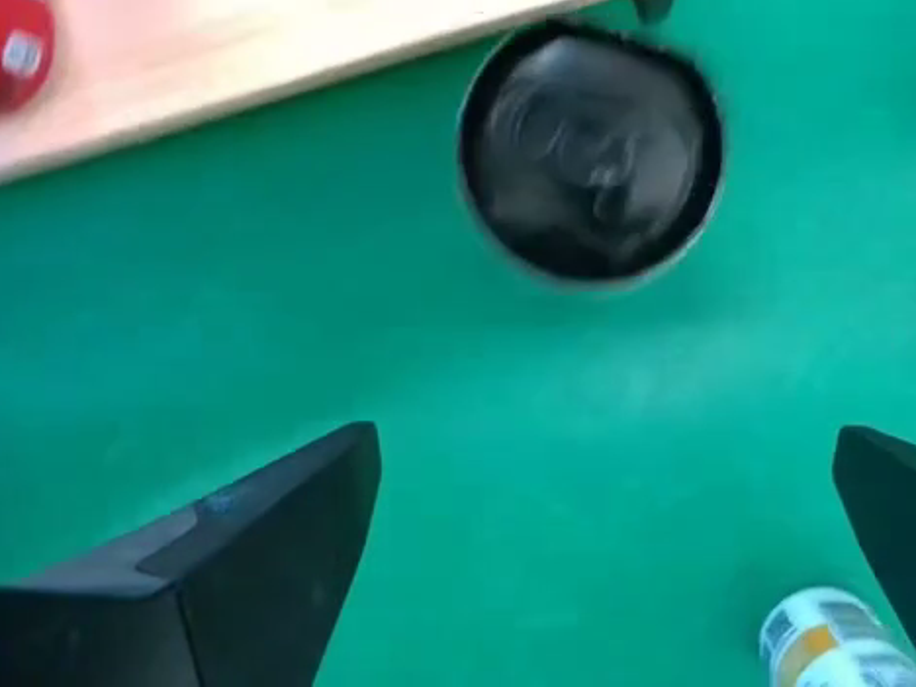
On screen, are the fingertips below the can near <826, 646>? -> no
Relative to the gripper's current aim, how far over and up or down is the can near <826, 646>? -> 9.8 cm to the right / 14.2 cm down
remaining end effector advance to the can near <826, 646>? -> roughly 9.6 cm
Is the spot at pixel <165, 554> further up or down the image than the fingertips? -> down
